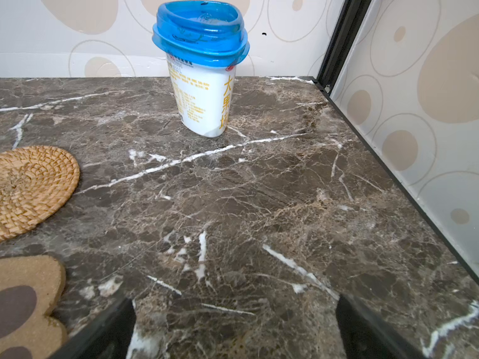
Looking down the gripper's axis, the fingertips are behind the tan rattan coaster located at (x=9, y=191) by 10.7 centimeters.
Compared with the fingertips, the tan rattan coaster located at (x=9, y=191) sits off to the side by 20.9 centimeters to the left.
